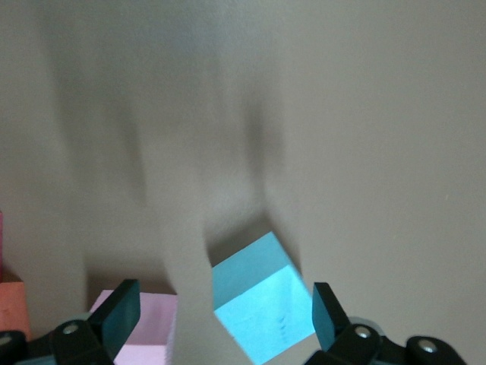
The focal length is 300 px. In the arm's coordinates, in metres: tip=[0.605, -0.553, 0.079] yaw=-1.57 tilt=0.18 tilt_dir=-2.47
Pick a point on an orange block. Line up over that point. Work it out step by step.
Orange block: pixel (14, 315)
Where the gripper would land: (221, 237)
Gap right in the image ≈ -0.166 m
Gap up in the image ≈ -0.049 m
Image right, in the arm's axes = (cos(yaw), sin(yaw)) = (cos(-1.57), sin(-1.57)) = (0.001, -1.000)
Image up, in the arm's axes = (-sin(yaw), cos(yaw)) = (1.000, 0.001)
Move = gap right * image right + gap up * image up = -0.166 * (0.001, -1.000) + (-0.049) * (1.000, 0.001) = (-0.049, 0.166) m
Goal = tip + move = (0.605, -0.553) + (-0.049, 0.166) = (0.556, -0.387) m
Distance to move = sqrt((-0.049)^2 + 0.166^2) = 0.173 m
Lined up to begin with (within 0.02 m)? 0.173 >= 0.02, so no
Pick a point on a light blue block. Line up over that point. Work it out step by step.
Light blue block: pixel (262, 296)
Where the gripper would land: (221, 237)
Gap right in the image ≈ 0.024 m
Gap up in the image ≈ -0.021 m
Image right, in the arm's axes = (cos(yaw), sin(yaw)) = (cos(-1.57), sin(-1.57)) = (0.001, -1.000)
Image up, in the arm's axes = (-sin(yaw), cos(yaw)) = (1.000, 0.001)
Move = gap right * image right + gap up * image up = 0.024 * (0.001, -1.000) + (-0.021) * (1.000, 0.001) = (-0.021, -0.024) m
Goal = tip + move = (0.605, -0.553) + (-0.021, -0.024) = (0.584, -0.577) m
Distance to move = sqrt((-0.021)^2 + (-0.024)^2) = 0.032 m
Lined up to begin with (within 0.02 m)? 0.032 >= 0.02, so no
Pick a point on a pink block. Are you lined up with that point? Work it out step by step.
Pink block: pixel (149, 345)
Where the gripper would land: (221, 237)
Gap right in the image ≈ -0.054 m
Gap up in the image ≈ -0.051 m
Image right, in the arm's axes = (cos(yaw), sin(yaw)) = (cos(-1.57), sin(-1.57)) = (0.001, -1.000)
Image up, in the arm's axes = (-sin(yaw), cos(yaw)) = (1.000, 0.001)
Move = gap right * image right + gap up * image up = -0.054 * (0.001, -1.000) + (-0.051) * (1.000, 0.001) = (-0.051, 0.054) m
Goal = tip + move = (0.605, -0.553) + (-0.051, 0.054) = (0.554, -0.499) m
Distance to move = sqrt((-0.051)^2 + 0.054^2) = 0.074 m
Lined up (within 0.02 m)? 0.074 >= 0.02, so no
